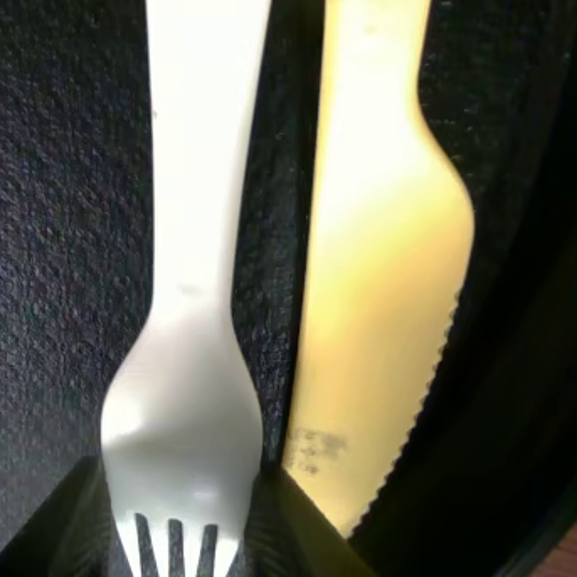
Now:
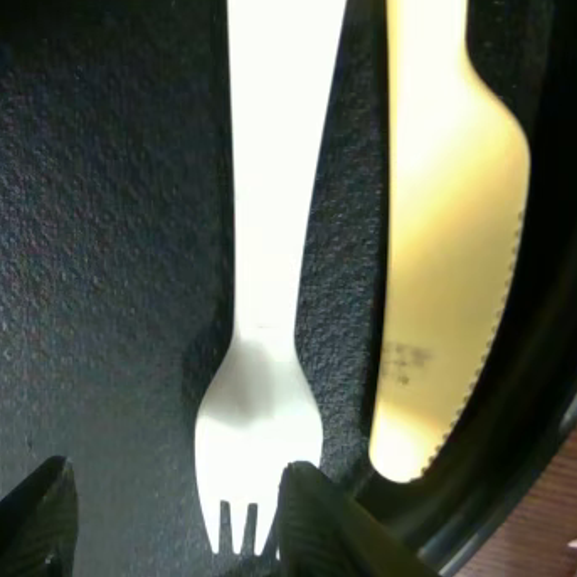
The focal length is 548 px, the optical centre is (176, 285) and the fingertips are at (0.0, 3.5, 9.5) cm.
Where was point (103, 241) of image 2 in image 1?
[6, 216]
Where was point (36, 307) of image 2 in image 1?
out of view
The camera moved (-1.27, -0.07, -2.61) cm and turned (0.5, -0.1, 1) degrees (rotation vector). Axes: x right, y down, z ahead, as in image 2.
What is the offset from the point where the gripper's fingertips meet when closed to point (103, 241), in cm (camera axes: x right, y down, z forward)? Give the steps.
Same point in image 1: (6, 216)
Lens distortion: small
With the camera's turn undone = (6, 216) rotated by (-0.5, 0.1, -1) degrees = (6, 224)
Parallax in x = 6 − 103 = -97 px
Pixels from centre = 6 − 176 = -170 px
Depth = (focal length × move right − pixels from centre × move ahead) ÷ parallax = (548 × (-1.27) − (-170) × (-2.61)) ÷ (-97) = (-695.96 − 443.7) ÷ (-97) = -1139.66 ÷ (-97) = 11.7 cm
Right of the camera = (x − centre x) × depth ÷ focal length = (103 − 176) × 11.7 ÷ 548 = -1.6 cm
Down from the camera = (y − centre y) × depth ÷ focal length = (241 − 285) × 11.7 ÷ 548 = -0.9 cm
From the fingertips = (right, down, depth) − fingertips = (-1.6, -0.9, 11.7) − (0.0, 3.5, 9.5) = (-1.6, -4.4, 2.2) cm
Would the fingertips close on that exact spot? no
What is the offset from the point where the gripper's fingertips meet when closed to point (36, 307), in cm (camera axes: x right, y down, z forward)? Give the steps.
Same point in image 1: out of view, so can't triangulate
Depth by eye ≈ 12.2 cm
Right of the camera = (x − centre x) × depth ÷ focal length = (36 − 176) × 12.2 ÷ 548 = -3.1 cm
Down from the camera = (y − centre y) × depth ÷ focal length = (307 − 285) × 12.2 ÷ 548 = 0.5 cm
From the fingertips = (right, down, depth) − fingertips = (-3.1, 0.5, 12.2) − (0.0, 3.5, 9.5) = (-3.1, -3.0, 2.7) cm
Would the fingertips close on that exact spot? no
